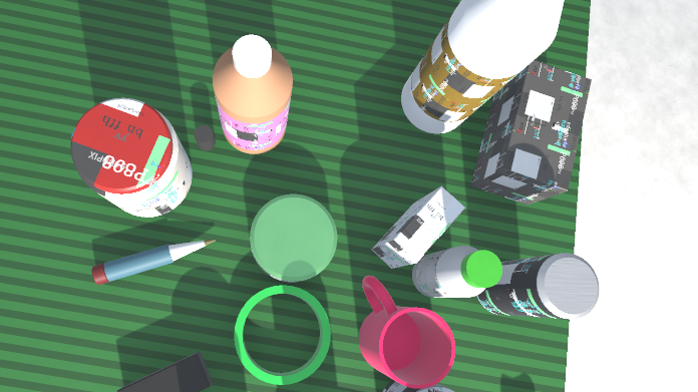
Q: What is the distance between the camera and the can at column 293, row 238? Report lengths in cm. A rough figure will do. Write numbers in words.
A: fifty-one centimetres
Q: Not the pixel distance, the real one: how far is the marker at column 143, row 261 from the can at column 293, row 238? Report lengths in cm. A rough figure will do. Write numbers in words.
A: fourteen centimetres
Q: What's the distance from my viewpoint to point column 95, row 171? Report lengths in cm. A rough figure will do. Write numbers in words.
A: forty-one centimetres
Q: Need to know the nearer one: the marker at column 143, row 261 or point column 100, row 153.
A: point column 100, row 153
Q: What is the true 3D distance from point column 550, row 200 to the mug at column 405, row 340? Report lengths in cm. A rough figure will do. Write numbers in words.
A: twenty-two centimetres
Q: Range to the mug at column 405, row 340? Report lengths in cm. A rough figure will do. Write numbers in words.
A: fifty-four centimetres
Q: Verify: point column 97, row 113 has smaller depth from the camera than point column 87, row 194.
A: yep
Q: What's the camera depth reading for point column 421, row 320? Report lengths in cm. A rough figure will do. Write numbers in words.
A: fifty-two centimetres
